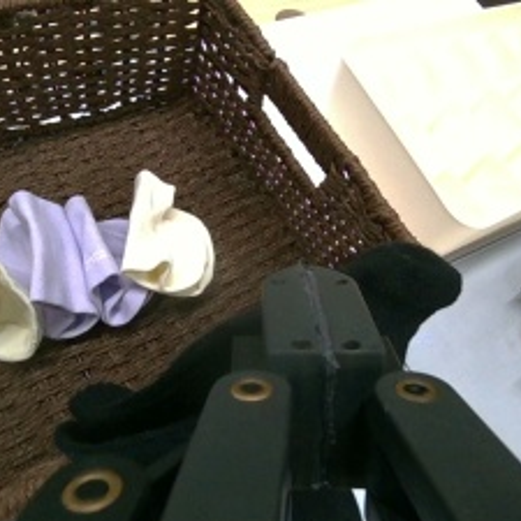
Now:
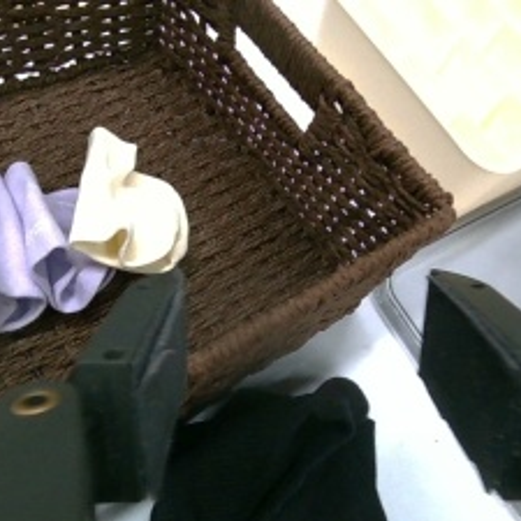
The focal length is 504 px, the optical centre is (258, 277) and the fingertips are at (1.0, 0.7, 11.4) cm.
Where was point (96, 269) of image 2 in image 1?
[138, 291]
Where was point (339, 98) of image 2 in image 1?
[347, 168]
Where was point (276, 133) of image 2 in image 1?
[292, 182]
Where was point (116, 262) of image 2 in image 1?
[157, 287]
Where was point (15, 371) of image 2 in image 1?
[68, 371]
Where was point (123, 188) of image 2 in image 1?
[162, 222]
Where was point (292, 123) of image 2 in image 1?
[307, 179]
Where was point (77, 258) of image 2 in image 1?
[125, 282]
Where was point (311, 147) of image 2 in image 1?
[321, 200]
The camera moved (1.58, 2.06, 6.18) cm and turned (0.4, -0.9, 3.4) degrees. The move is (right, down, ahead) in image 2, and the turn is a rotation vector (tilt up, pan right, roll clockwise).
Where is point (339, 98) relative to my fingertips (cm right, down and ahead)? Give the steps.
Match in image 1: (347, 168)
Lens distortion: small
With the camera's turn undone = (347, 168) rotated by (-0.4, 0.9, -3.4) degrees = (349, 166)
Parallax in y = 166 - 98 = 68 px
Pixels from centre = 166 - 277 = -111 px
Depth = (focal length * move down - pixels from centre * move ahead) / parallax = (504 * 2.06 - (-111) * 6.18) / 68 = (1038.24 - (-685.98)) / 68 = 1724.22 / 68 = 25.4 cm
Right of the camera = (x - centre x) * depth / focal length = (339 - 258) * 25.4 / 504 = 4.1 cm
Down from the camera = (y - centre y) * depth / focal length = (98 - 277) * 25.4 / 504 = -9.0 cm
Offset = (right, down, depth) - fingertips = (4.1, -9.0, 25.4) - (1.0, 0.7, 11.4) = (3.1, -9.7, 14.0) cm
Between the fingers? no
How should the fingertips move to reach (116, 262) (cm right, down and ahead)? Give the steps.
Match in image 1: (157, 287)
Lens distortion: small
With the camera's turn undone = (157, 287) rotated by (-0.4, 0.9, -3.4) degrees = (166, 296)
Parallax in x = 166 - 116 = 50 px
Pixels from centre = 166 - 258 = -92 px
Depth = (focal length * move right - pixels from centre * move ahead) / parallax = (504 * 1.58 - (-92) * 6.18) / 50 = (796.32 - (-568.56)) / 50 = 1364.88 / 50 = 27.3 cm
Right of the camera = (x - centre x) * depth / focal length = (116 - 258) * 27.3 / 504 = -7.7 cm
Down from the camera = (y - centre y) * depth / focal length = (262 - 277) * 27.3 / 504 = -0.8 cm
Offset = (right, down, depth) - fingertips = (-7.7, -0.8, 27.3) - (1.0, 0.7, 11.4) = (-8.7, -1.5, 15.9) cm
Between the fingers? no
